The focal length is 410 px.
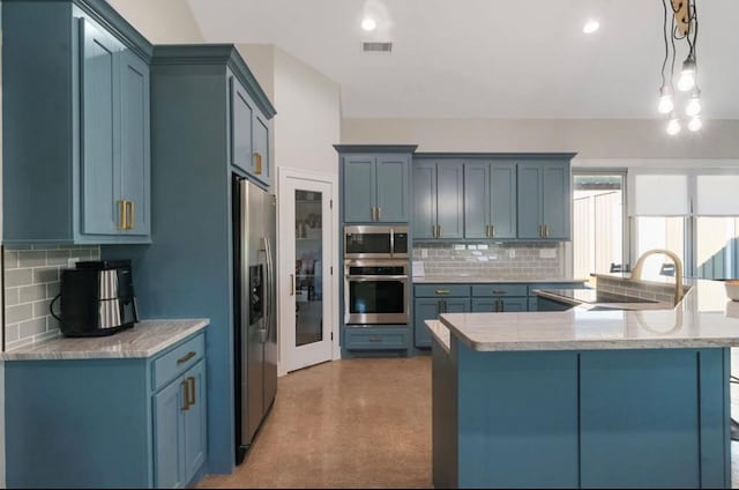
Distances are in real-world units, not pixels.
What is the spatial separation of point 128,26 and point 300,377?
2988 mm

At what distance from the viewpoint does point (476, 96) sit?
4.83 meters

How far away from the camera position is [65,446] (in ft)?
5.72

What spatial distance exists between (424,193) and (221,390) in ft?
10.6

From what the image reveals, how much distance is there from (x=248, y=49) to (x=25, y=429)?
342cm

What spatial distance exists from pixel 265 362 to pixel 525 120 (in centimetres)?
428

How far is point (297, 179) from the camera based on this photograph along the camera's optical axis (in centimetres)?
405

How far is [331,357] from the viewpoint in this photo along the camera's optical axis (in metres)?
4.39

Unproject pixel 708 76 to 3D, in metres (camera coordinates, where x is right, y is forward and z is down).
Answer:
(3.72, 4.55, -1.84)

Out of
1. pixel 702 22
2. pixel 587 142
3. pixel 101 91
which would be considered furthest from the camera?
pixel 587 142

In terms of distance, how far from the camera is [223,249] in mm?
2281

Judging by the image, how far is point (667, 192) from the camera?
5.30 metres

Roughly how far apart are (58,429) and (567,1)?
15.2 ft

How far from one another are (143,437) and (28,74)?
161 centimetres

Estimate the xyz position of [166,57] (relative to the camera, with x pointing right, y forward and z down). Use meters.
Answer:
(-1.11, 2.26, -1.02)

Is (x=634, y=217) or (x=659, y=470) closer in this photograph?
(x=659, y=470)

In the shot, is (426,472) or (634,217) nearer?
(426,472)

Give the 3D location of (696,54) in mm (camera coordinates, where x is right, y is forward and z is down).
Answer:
(3359, 4258, -1949)

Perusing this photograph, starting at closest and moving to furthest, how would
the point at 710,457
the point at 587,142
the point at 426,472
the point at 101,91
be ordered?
1. the point at 710,457
2. the point at 101,91
3. the point at 426,472
4. the point at 587,142

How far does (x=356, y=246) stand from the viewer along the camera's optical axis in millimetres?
4438

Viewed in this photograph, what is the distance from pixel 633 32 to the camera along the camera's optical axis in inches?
157

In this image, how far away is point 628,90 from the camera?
475 cm

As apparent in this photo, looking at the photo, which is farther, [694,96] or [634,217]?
[634,217]
